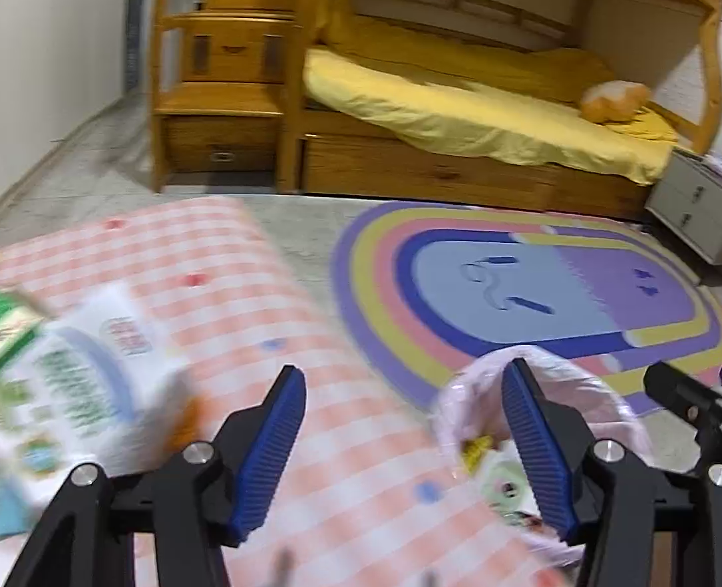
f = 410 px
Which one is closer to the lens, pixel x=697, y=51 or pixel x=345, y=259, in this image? pixel x=345, y=259
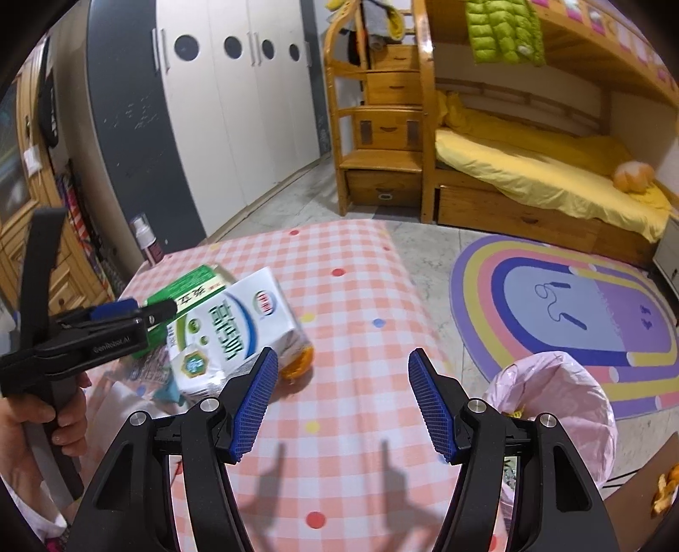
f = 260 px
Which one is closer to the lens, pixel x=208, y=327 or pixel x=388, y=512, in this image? pixel x=388, y=512
